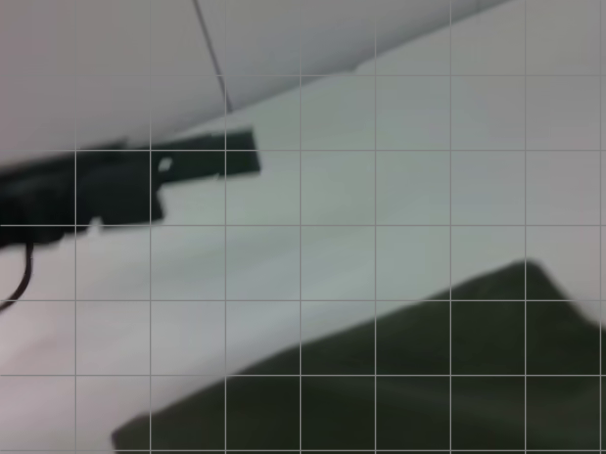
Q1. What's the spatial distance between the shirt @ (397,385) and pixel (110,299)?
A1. approximately 23.5 cm

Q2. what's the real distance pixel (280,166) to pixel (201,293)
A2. approximately 18.8 cm

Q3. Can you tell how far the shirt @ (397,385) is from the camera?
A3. approximately 29.5 cm

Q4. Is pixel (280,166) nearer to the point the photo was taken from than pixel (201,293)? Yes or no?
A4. no

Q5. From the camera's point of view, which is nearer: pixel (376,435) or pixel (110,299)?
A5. pixel (376,435)

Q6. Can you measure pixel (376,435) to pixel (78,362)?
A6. approximately 20.5 cm

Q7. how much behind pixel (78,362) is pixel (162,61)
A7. approximately 32.1 cm

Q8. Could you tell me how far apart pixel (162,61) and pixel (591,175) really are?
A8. approximately 48.7 cm

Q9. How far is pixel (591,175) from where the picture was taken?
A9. approximately 42.8 cm

